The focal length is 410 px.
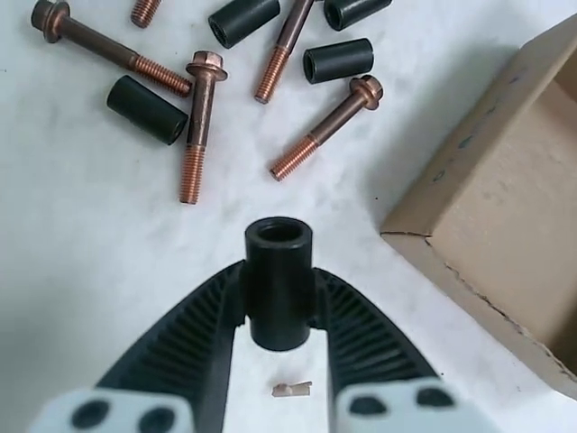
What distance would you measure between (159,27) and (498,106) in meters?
0.18

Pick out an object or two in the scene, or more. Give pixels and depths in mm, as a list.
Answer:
- black sleeve (278,271): 118 mm
- cardboard box (505,180): 244 mm

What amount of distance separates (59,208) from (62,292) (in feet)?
0.13

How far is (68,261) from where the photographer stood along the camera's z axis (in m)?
0.20

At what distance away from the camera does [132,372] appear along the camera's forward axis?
0.283 feet

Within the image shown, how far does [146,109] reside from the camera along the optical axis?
19.4 cm

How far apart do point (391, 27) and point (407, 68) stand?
2.5 cm

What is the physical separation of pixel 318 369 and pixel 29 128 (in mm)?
190

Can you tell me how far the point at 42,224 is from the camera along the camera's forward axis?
196mm

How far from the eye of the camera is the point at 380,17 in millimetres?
235

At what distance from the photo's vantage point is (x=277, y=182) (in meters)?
0.22

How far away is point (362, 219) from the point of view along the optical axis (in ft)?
0.75

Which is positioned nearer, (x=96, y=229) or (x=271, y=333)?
(x=271, y=333)

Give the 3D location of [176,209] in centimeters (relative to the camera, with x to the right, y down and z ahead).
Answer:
(-6.2, -0.4, 21.0)

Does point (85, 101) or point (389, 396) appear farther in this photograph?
point (85, 101)

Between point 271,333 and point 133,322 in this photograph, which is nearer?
point 271,333

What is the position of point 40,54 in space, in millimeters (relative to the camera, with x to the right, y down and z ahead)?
(-125, -79, 198)

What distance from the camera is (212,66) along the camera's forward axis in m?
0.20
